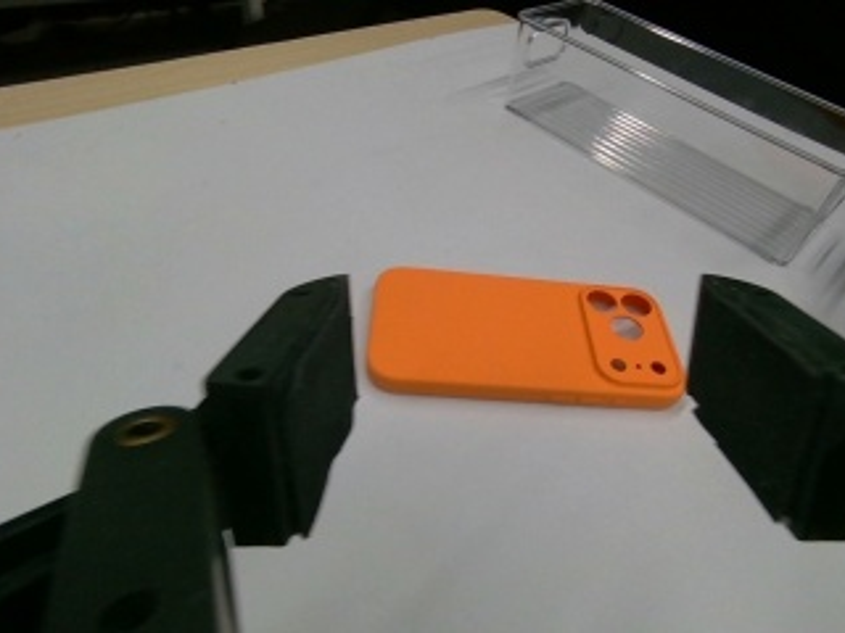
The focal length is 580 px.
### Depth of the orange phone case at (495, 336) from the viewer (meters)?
Roughly 0.277 m.

